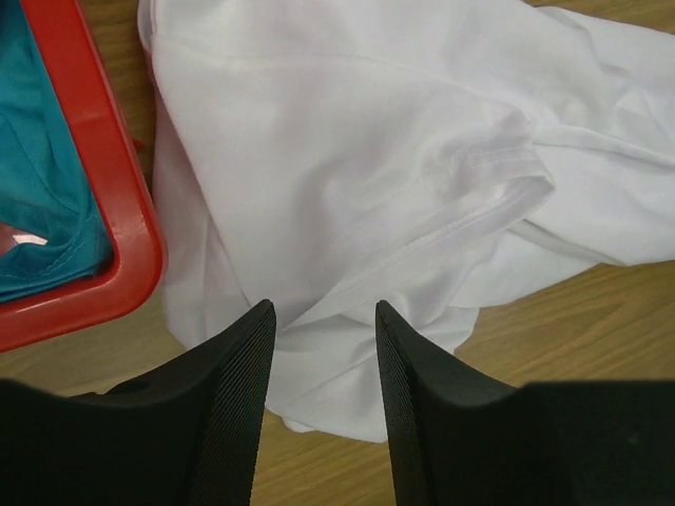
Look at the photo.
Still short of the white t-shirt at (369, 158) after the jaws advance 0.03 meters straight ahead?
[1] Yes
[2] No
1
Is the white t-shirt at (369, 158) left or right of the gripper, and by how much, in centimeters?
2.0 centimeters right.
